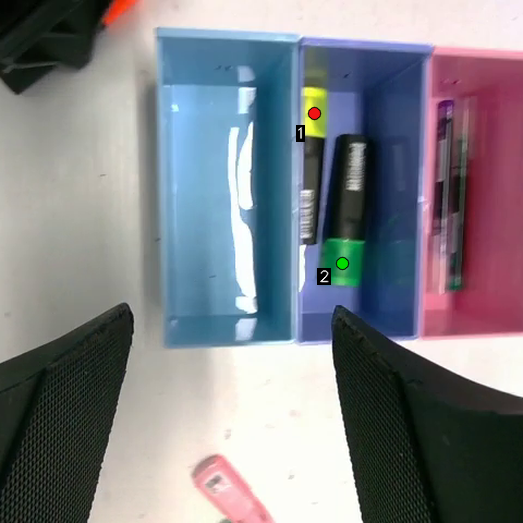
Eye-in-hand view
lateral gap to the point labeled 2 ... Right 7.1 centimeters.
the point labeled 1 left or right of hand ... Right.
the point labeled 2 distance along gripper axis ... 10.9 centimeters.
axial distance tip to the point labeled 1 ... 17.6 centimeters.
